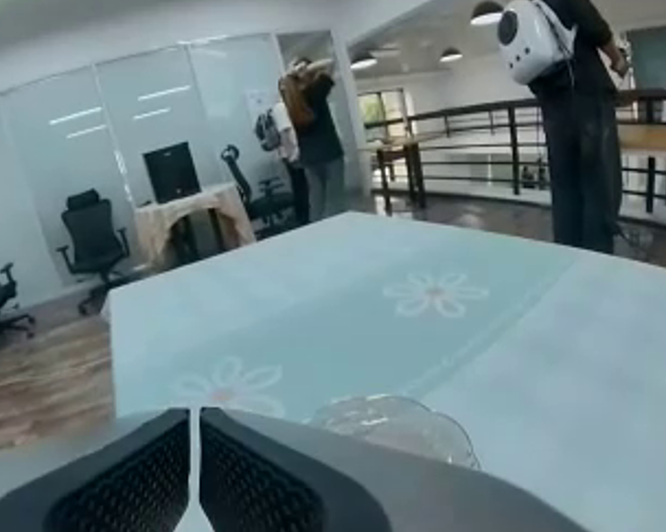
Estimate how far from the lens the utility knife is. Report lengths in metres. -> not in the image
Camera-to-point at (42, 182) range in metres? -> 2.3
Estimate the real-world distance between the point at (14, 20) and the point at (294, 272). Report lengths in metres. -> 3.9
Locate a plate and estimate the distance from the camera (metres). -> (395, 428), 0.3 m
